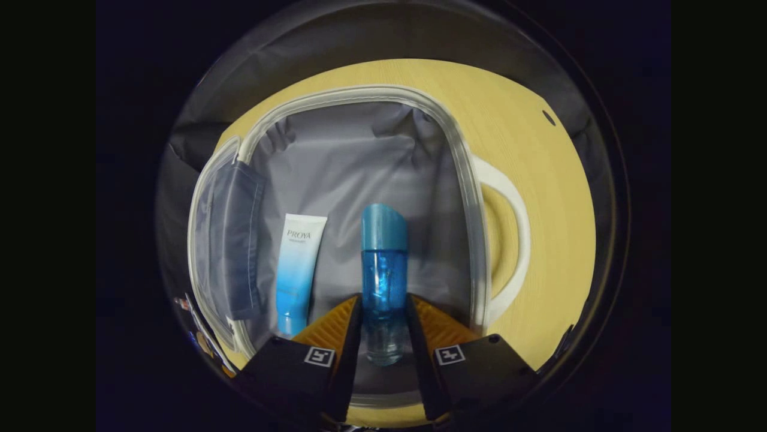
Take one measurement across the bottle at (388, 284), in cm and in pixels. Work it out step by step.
Real span ≈ 3.4 cm
Edges: (362, 285), (406, 284)
Apparent span = √((406 − 362)² + (285 − 284)²) = 44 px
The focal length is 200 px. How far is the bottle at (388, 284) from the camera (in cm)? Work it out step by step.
Distance = focal length × real span / apparent span = 200 × 3.4 / 44 = 15.5 cm
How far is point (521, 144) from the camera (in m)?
0.19
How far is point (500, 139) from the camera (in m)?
0.20
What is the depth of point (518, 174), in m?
0.18
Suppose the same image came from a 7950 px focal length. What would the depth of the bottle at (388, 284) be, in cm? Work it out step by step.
Distance = focal length × real span / apparent span = 7950 × 3.4 / 44 = 614.3 cm
